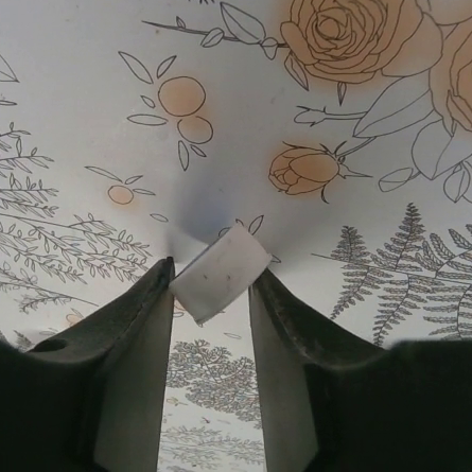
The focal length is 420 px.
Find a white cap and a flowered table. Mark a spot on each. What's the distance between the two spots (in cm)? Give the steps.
White cap: at (219, 268), depth ≈ 12.3 cm
Flowered table: at (34, 90), depth ≈ 11.4 cm
Gap across the image ≈ 7.1 cm
Depth gap = 12.3 - 11.4 = 0.9 cm
Straight-line distance = sqrt(gap across the image^2 + depth gap^2) = sqrt(7.1^2 + 0.9^2) = 7.2 cm
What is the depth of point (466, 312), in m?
0.15
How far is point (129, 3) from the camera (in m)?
0.09
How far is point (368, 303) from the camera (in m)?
0.15
